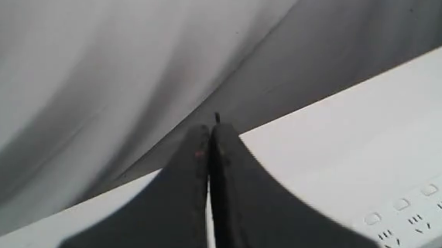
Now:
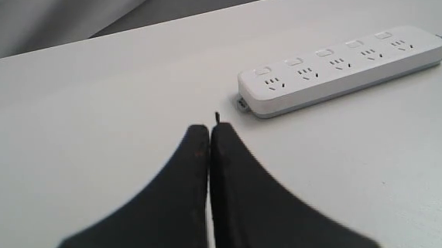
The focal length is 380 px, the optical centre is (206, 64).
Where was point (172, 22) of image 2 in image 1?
[259, 131]
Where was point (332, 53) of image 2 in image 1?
[434, 189]
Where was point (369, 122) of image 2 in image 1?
out of view
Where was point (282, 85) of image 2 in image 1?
[395, 238]
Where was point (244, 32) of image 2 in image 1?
[333, 143]
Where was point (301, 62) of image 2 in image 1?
[406, 204]
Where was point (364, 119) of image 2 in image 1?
out of view
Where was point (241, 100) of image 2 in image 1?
hidden
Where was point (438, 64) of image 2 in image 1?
out of view
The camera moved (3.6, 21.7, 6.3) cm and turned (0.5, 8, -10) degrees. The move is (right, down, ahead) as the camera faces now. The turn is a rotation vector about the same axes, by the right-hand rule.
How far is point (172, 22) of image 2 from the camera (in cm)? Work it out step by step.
Same point in image 1: (259, 131)
Lens distortion: small
Corrected for the turn = (259, 131) rotated by (-0.5, -8, 10) degrees = (193, 137)
Parallax in y = 137 − 22 = 115 px
Pixels from centre = 137 − 64 = 73 px
Depth = (focal length × move down − pixels from centre × move ahead) ÷ parallax = (380 × 21.7 − 73 × 6.3) ÷ 115 = (8246 − 459.9) ÷ 115 = 7786.1 ÷ 115 = 67.7 cm
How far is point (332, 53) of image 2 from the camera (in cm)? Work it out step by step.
Same point in image 1: (434, 189)
Lens distortion: small
Corrected for the turn = (434, 189) rotated by (-0.5, -8, 10) degrees = (345, 215)
Parallax in y = 215 − 53 = 162 px
Pixels from centre = 215 − 64 = 151 px
Depth = (focal length × move down − pixels from centre × move ahead) ÷ parallax = (380 × 21.7 − 151 × 6.3) ÷ 162 = (8246 − 951.3) ÷ 162 = 7294.7 ÷ 162 = 45.0 cm
